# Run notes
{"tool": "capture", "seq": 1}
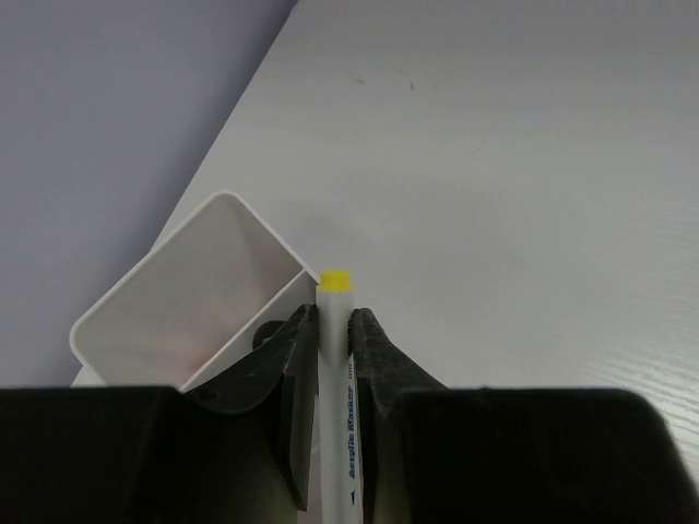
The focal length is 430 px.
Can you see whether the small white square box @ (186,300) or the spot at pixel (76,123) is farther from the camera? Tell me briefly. The farther one is the spot at pixel (76,123).
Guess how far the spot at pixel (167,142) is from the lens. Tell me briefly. Looks like 39.6 cm.
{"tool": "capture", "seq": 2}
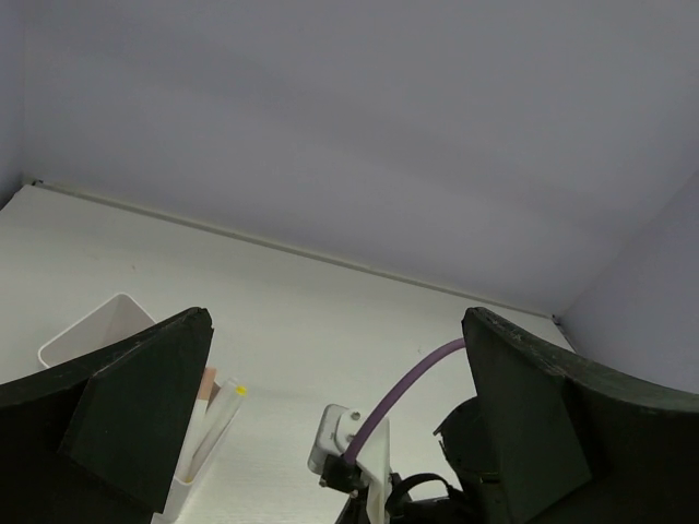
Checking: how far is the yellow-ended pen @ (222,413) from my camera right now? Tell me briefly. The yellow-ended pen @ (222,413) sits about 39.5 cm away.
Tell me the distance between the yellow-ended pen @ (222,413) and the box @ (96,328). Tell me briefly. Best guess: 13.3 cm.
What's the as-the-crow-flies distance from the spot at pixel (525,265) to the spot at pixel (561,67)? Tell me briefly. I get 42.5 cm.
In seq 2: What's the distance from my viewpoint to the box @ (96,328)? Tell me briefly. Depth: 36.7 cm.
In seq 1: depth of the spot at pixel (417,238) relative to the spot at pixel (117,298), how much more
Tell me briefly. Roughly 11.0 cm.
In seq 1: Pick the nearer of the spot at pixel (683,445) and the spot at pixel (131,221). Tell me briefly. the spot at pixel (683,445)
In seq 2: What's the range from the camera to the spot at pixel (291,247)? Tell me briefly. Close to 83.3 cm.
